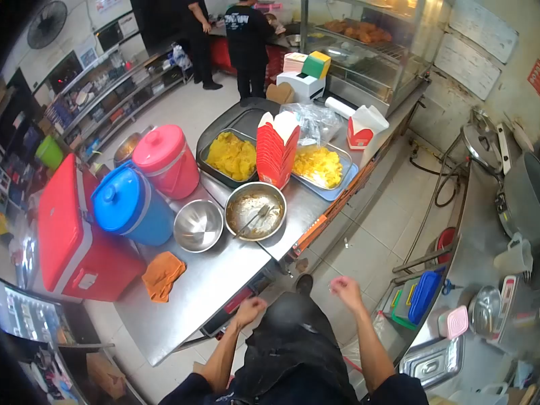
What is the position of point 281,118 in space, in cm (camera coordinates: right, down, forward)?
(3.4, -27.5, 64.6)

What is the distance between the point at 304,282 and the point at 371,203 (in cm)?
83.1

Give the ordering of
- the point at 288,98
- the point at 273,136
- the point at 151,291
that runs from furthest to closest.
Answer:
the point at 288,98, the point at 151,291, the point at 273,136

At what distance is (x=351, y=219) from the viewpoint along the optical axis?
1.52 meters

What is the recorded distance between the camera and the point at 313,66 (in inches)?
32.85

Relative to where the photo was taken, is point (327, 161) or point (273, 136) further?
point (327, 161)

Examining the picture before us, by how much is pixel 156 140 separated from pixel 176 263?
44.6cm

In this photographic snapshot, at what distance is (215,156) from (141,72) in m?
2.87

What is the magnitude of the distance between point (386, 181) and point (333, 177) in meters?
1.18

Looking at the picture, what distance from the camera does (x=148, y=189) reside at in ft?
1.95

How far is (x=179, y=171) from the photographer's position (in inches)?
26.98

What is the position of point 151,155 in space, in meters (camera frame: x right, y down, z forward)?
(-0.417, -0.159, 0.627)

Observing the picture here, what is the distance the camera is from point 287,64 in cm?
93.4

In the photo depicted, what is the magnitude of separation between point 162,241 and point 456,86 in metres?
2.33

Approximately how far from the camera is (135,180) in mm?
555

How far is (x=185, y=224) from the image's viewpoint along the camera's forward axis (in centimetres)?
72.9

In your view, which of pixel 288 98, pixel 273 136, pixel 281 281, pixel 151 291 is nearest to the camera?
pixel 273 136

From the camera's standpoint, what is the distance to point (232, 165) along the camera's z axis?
814 mm

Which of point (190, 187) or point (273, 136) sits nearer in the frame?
point (273, 136)

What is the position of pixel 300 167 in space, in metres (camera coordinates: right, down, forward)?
(0.119, -0.136, 0.794)

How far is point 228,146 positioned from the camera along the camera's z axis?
2.902 feet

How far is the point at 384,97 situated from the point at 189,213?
1.04 m
